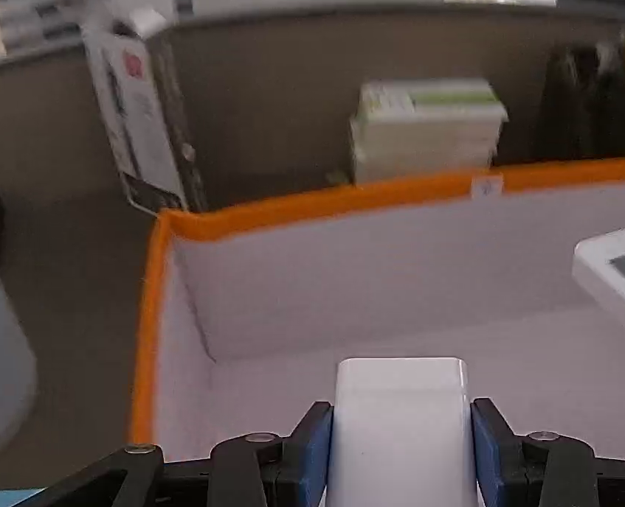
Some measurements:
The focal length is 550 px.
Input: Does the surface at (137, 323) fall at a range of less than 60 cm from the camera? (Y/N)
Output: Y.
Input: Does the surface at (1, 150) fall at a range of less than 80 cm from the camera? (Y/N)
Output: Y.
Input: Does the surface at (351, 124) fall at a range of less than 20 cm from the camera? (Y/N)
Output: N.
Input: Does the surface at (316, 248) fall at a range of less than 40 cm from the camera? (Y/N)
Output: Y.
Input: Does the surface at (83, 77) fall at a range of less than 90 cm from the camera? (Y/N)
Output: Y.
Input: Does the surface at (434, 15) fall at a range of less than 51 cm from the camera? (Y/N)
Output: Y.
